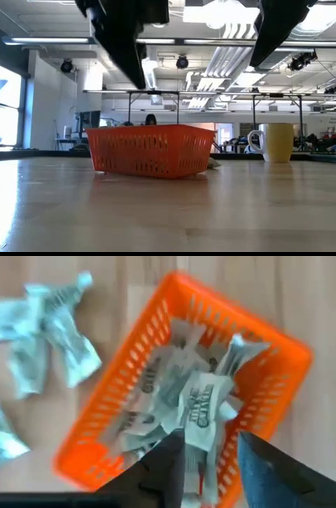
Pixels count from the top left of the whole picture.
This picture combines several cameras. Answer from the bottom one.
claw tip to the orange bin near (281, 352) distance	10.6 centimeters.
